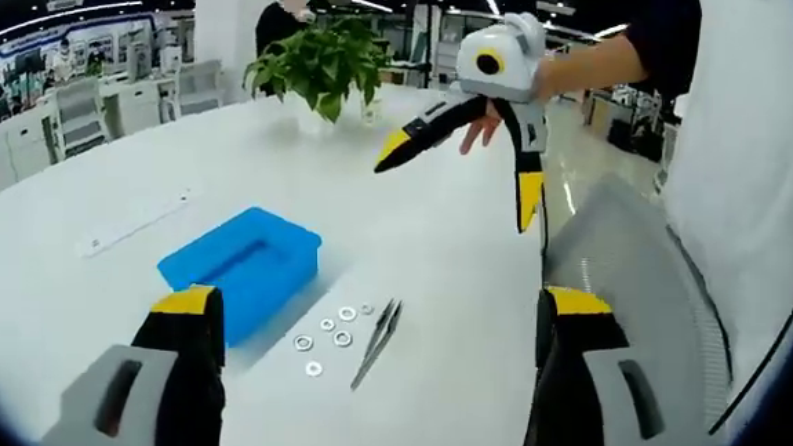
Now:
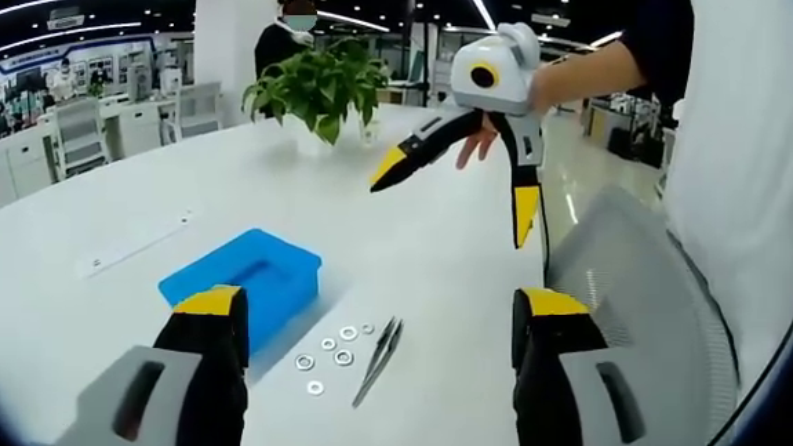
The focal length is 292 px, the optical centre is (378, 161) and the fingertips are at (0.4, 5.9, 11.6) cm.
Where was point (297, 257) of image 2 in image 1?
[296, 236]
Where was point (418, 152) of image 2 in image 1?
[422, 135]
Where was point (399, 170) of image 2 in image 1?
[402, 152]
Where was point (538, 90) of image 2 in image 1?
[543, 79]
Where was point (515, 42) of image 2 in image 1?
[520, 31]
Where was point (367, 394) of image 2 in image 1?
[365, 376]
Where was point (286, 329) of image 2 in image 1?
[285, 308]
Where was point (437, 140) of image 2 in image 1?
[442, 124]
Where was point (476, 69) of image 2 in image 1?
[482, 56]
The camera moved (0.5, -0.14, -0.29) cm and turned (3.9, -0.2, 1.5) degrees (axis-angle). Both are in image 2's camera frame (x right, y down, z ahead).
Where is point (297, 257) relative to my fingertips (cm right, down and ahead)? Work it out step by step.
Same point in image 1: (296, 236)
Lens distortion: small
Without the rotation = (296, 236) rotated by (-3.9, 0.2, -1.5) degrees = (298, 260)
Disparity in y = 260 − 257 = 3 px, too small to triangulate
Depth ≈ 33.4 cm
Right of the camera ≈ -10.0 cm
Down from the camera ≈ 11.8 cm
Offset = (right, down, depth) − fingertips = (-10.0, 11.8, 33.4) − (0.4, 5.9, 11.6) = (-10.4, 5.9, 21.8) cm
Between the fingers? no
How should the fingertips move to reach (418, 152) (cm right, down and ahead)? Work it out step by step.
Same point in image 1: (422, 135)
Lens distortion: small
Without the rotation = (422, 135) rotated by (-3.9, 0.2, -1.5) degrees = (422, 154)
Disparity in x = 422 − 418 = 4 px, too small to triangulate
Depth ≈ 27.4 cm
Right of the camera = (x − centre x) × depth / focal length = (418 − 378) × 27.4 / 292 = 3.8 cm
Down from the camera = (y − centre y) × depth / focal length = (152 − 161) × 27.4 / 292 = -0.8 cm
Offset = (right, down, depth) − fingertips = (3.8, -0.8, 27.4) − (0.4, 5.9, 11.6) = (3.4, -6.7, 15.8) cm
Between the fingers? no
